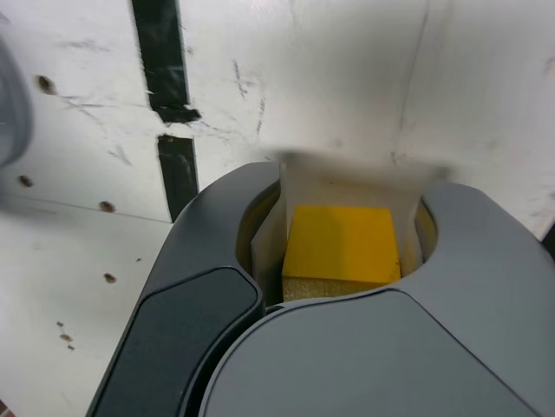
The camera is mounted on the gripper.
does the camera sit more than 98 centimetres from the point at (24, 401)
No
does the camera sit more than 10 centimetres from the point at (140, 280)
Yes
does the camera sit more than 6.8 centimetres from the point at (114, 101)
Yes
does the camera sit more than 33 centimetres from the point at (236, 164)
No
